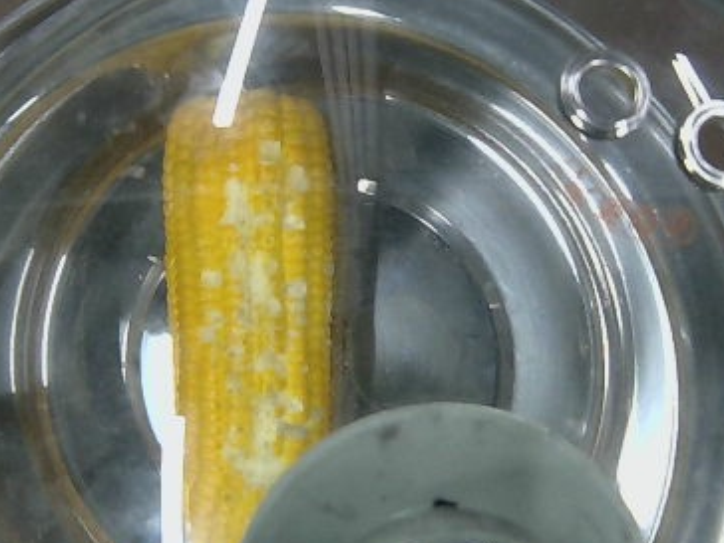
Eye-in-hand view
Query: Does the gap between the lens and pixel column 697, row 500 exceed 20 centimetres?
a) Yes
b) No
Result: a
Query: Does the gap between the lens and pixel column 265, row 257 exceed 12 centimetres?
a) No
b) Yes
Result: b
Query: Does the gap between the lens and pixel column 118, row 372 exceed 60 centimetres?
a) No
b) Yes
Result: a
Query: Does the gap between the lens and pixel column 492, row 255 exceed 19 centimetres?
a) Yes
b) No
Result: a
